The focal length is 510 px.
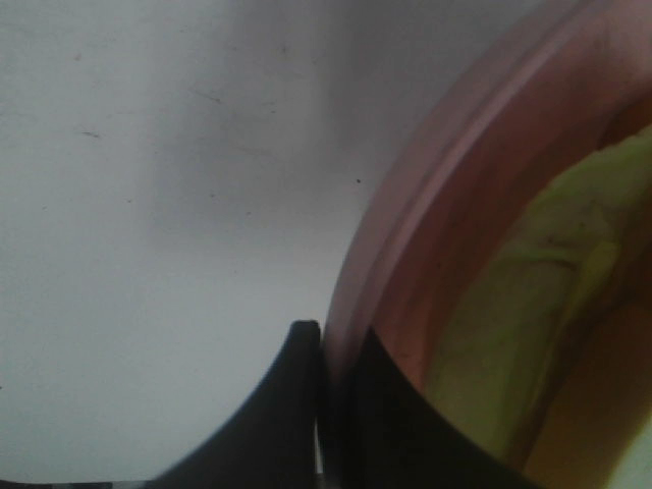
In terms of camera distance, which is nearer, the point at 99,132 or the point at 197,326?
the point at 99,132

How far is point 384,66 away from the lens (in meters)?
0.194

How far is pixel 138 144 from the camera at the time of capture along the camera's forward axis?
0.601 ft

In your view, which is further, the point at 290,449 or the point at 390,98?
the point at 390,98

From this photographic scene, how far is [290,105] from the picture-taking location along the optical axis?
19.1 cm

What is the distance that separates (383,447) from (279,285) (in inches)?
5.97

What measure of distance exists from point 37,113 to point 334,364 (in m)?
0.138

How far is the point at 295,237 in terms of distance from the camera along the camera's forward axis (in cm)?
21.1

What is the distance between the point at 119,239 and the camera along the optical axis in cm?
19.4

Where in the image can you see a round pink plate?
(427, 182)

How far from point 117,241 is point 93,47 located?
7.0 centimetres

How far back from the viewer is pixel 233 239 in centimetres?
20.5

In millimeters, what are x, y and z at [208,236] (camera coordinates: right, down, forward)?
(-47, 5, 202)

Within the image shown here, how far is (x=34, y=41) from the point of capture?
6.46 inches

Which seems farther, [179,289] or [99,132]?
[179,289]

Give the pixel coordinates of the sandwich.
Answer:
(539, 275)

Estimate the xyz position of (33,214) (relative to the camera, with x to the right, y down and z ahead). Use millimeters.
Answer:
(-105, -4, 184)

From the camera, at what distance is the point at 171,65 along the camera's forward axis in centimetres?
17.6

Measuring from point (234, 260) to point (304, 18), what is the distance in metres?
0.096
